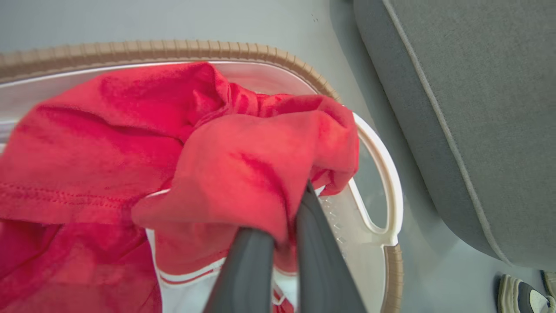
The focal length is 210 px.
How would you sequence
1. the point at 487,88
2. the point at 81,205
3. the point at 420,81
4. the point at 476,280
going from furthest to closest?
the point at 476,280
the point at 420,81
the point at 487,88
the point at 81,205

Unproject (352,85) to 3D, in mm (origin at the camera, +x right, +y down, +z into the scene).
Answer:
(147, -125, 423)

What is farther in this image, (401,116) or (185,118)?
(401,116)

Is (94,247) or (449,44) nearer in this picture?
(94,247)

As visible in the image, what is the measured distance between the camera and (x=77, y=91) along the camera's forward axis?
0.344 feet

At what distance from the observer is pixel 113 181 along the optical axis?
132 mm

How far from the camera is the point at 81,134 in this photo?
0.113 m

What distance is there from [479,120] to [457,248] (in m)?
0.346

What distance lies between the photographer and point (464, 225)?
0.331 metres

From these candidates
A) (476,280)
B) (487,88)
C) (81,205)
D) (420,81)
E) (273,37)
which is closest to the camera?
(81,205)

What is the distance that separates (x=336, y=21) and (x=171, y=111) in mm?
440

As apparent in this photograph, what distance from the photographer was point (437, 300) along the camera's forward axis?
392 millimetres

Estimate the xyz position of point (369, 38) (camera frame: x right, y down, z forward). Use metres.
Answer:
(0.155, -0.191, 0.364)

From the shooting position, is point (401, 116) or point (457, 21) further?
point (401, 116)

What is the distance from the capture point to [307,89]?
17.3cm

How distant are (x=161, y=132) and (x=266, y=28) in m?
0.298

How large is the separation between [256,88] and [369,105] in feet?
1.073

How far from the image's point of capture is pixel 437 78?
28.9 centimetres

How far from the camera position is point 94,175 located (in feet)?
0.405

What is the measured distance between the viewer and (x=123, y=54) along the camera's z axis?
115 millimetres

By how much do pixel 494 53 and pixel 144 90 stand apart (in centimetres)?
35.5

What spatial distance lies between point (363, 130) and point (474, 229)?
323 mm

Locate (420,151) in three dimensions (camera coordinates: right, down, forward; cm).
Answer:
(23.7, 0.5, 35.3)
